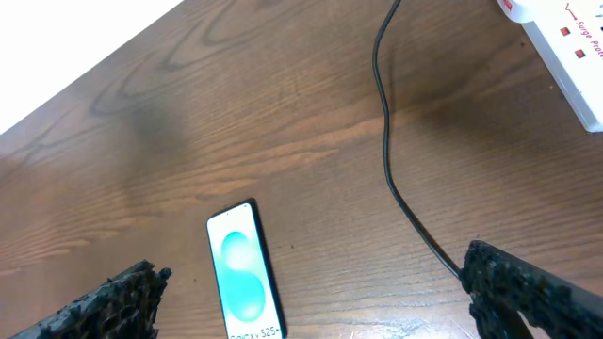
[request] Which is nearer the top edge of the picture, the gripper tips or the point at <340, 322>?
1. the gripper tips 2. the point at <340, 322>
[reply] 1
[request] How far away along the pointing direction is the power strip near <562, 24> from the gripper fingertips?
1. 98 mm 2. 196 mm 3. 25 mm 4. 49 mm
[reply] 2
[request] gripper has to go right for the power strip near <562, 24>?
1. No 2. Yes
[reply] 2
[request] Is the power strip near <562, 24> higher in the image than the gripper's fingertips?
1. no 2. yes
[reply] 2
